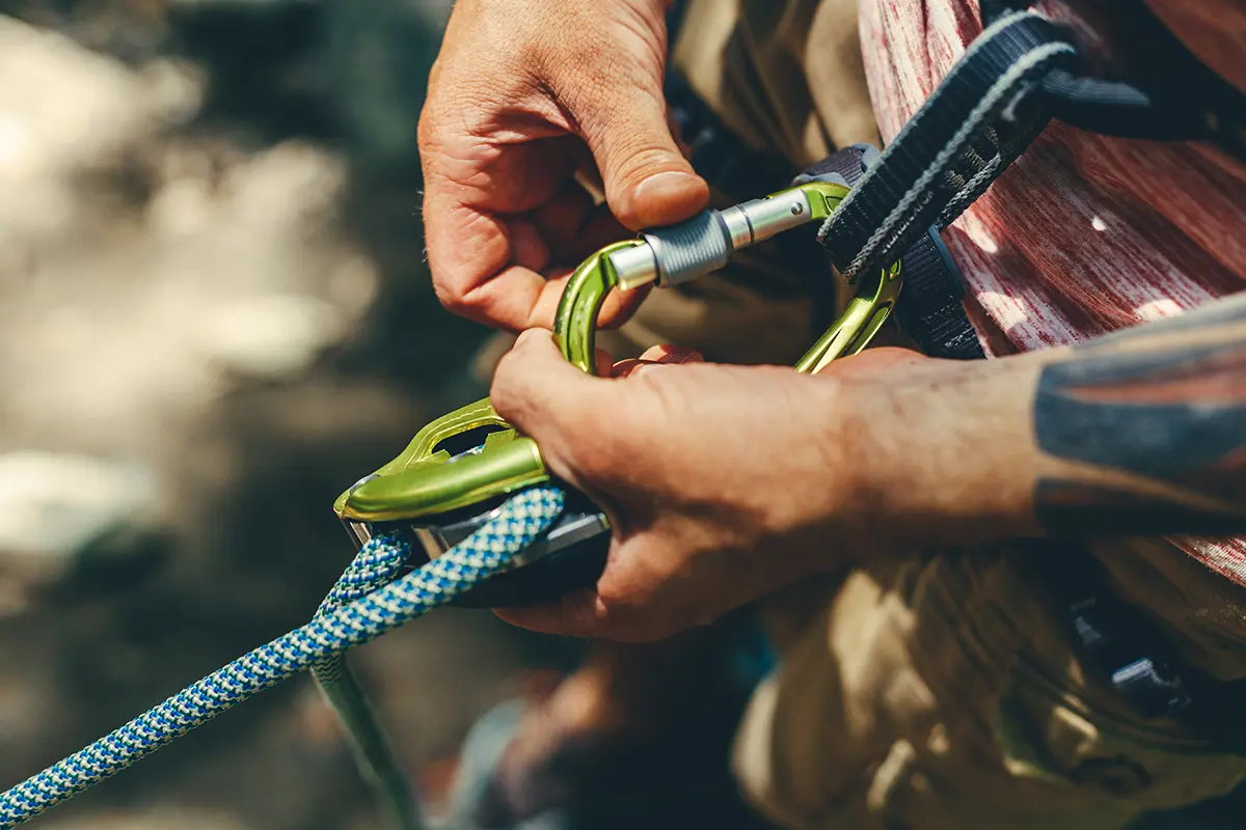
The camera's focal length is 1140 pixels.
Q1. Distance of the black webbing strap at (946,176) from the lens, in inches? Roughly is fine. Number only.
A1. 13

